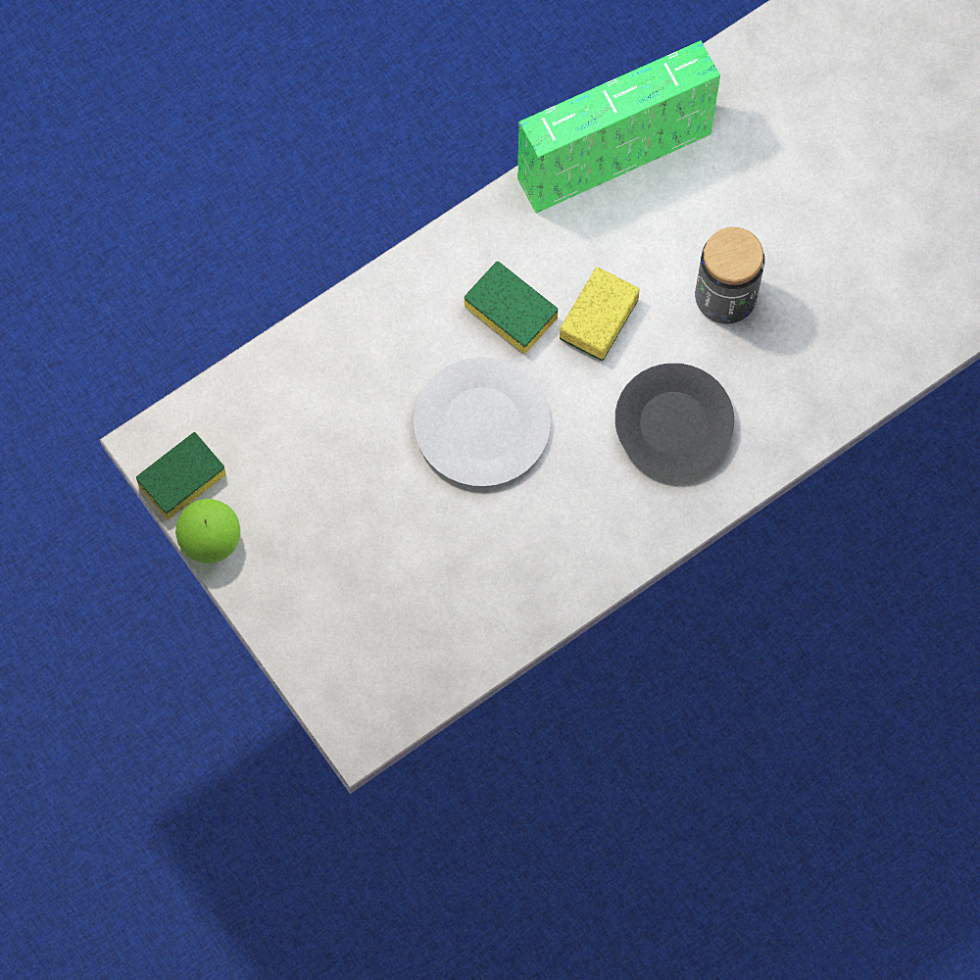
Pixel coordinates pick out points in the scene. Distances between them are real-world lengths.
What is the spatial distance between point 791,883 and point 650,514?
0.95 meters

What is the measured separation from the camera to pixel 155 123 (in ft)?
17.32

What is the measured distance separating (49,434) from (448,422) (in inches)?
43.98

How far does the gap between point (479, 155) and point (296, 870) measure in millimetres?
1218

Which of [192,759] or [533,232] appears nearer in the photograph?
[533,232]

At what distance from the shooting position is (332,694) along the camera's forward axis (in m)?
4.09

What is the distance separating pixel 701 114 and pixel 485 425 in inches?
19.83

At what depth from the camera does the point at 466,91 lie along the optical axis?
17.388 ft

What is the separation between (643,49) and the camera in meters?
5.32

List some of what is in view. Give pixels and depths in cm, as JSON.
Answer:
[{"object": "sponge", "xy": [511, 307], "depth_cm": 421.9}]

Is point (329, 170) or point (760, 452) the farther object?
point (329, 170)

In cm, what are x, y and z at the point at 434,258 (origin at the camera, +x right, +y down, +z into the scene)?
(-7.4, -30.8, 427.7)

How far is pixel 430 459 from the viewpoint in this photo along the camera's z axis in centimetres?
417.4

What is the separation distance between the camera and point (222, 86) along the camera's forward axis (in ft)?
17.39

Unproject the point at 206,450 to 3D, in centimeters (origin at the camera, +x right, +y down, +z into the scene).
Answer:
(-36.7, -5.1, 415.7)

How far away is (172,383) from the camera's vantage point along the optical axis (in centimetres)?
513.9

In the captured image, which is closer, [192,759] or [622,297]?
[622,297]

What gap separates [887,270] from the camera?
4.27m
